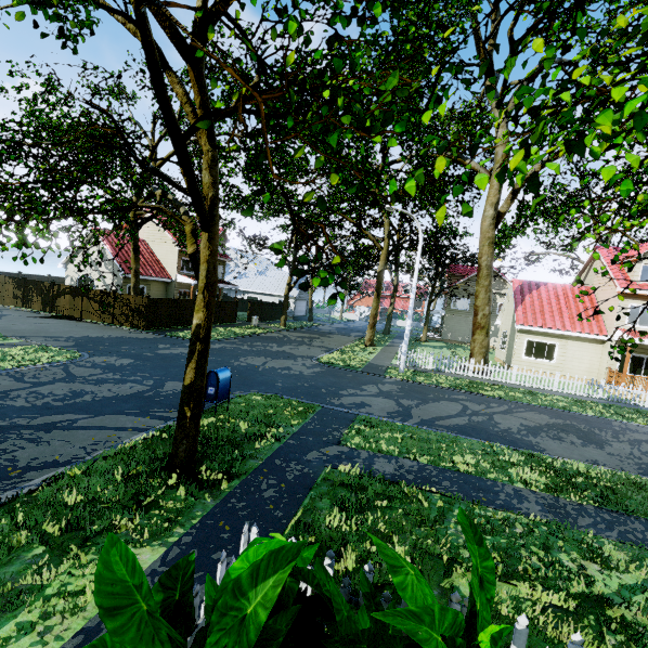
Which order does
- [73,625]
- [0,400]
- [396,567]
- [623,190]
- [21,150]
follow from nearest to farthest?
[396,567]
[623,190]
[73,625]
[21,150]
[0,400]

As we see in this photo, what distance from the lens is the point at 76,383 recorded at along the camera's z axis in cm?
1089

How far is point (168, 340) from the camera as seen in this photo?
20.2 meters

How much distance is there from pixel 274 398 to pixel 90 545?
7393mm

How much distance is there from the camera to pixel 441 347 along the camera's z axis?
3485 cm

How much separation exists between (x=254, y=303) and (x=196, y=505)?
3213 cm

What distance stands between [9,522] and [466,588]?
608cm

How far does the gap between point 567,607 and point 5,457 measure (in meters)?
9.25

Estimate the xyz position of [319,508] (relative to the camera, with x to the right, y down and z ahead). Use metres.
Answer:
(-0.09, 3.17, 5.92)

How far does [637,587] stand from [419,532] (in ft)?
9.84

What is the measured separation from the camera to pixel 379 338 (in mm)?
37285

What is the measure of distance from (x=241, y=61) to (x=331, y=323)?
48.1m

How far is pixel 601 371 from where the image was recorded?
22.2m

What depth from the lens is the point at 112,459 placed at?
663cm

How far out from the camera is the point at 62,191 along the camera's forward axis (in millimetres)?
5527

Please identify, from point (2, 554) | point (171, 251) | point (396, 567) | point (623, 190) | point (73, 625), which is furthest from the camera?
point (171, 251)

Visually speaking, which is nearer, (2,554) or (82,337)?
(2,554)

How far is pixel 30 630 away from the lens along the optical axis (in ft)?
11.0

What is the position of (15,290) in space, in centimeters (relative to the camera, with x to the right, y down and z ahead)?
(-2328, -248, 2603)

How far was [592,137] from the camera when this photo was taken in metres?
2.61

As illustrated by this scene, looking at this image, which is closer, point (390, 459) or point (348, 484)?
point (348, 484)

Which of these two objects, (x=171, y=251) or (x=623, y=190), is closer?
(x=623, y=190)

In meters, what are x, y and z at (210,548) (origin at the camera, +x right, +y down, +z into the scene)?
(-1.54, 3.06, 4.69)
